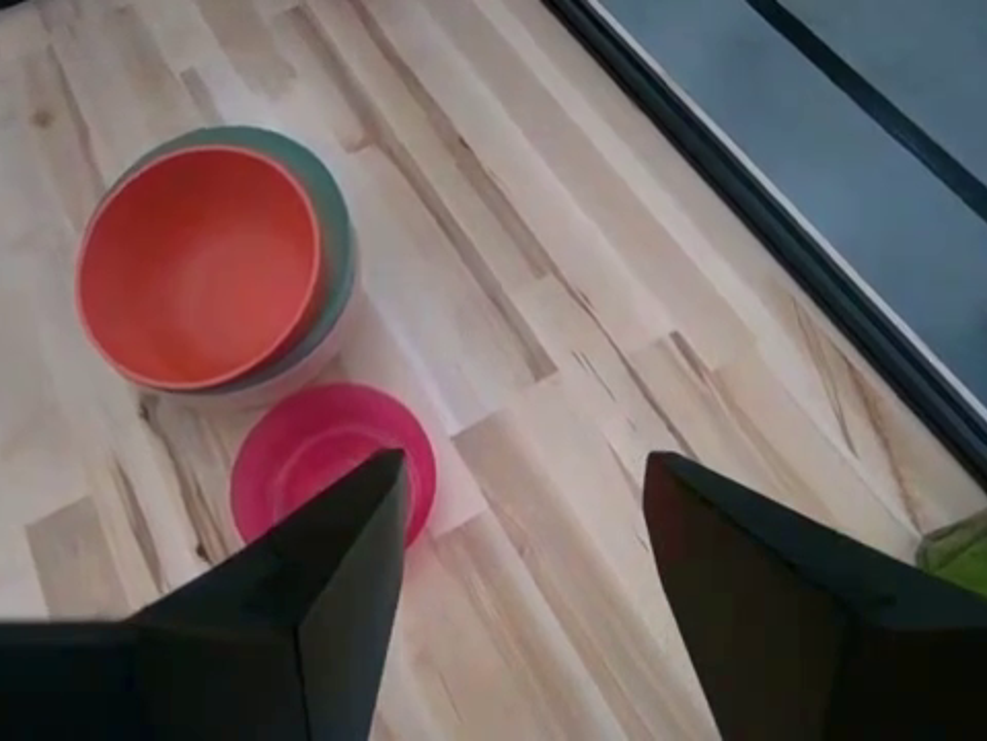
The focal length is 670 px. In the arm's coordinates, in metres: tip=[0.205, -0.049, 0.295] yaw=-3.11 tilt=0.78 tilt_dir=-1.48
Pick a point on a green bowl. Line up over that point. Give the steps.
Green bowl: pixel (247, 136)
Where the gripper would land: (512, 620)
Gap right in the image ~ -0.159 m
Gap up in the image ~ 0.273 m
Image right, in the arm's axes = (cos(yaw), sin(yaw)) = (cos(-3.11), sin(-3.11)) = (-1.000, -0.032)
Image up, in the arm's axes = (-sin(yaw), cos(yaw)) = (0.032, -1.000)
Move = gap right * image right + gap up * image up = -0.159 * (-1.000, -0.032) + 0.273 * (0.032, -1.000) = (0.168, -0.268) m
New position = tip + move = (0.205, -0.049) + (0.168, -0.268) = (0.373, -0.317) m
Distance to move = sqrt(0.168**2 + (-0.268)**2) = 0.316 m
Lined up before moving (within 0.02 m)? 0.316 >= 0.02, so no
